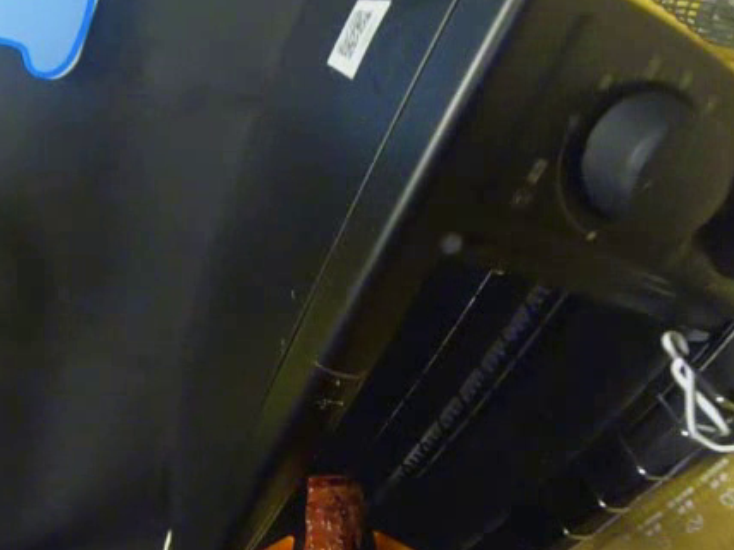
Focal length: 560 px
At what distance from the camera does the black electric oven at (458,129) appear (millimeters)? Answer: 103 mm
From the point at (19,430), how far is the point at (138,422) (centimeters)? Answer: 15.7 cm
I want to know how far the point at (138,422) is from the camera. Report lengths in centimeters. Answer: 56.0 cm
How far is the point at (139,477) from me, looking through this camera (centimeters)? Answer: 60.1 cm
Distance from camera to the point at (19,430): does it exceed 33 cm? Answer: yes
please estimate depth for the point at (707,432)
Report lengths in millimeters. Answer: 167 mm
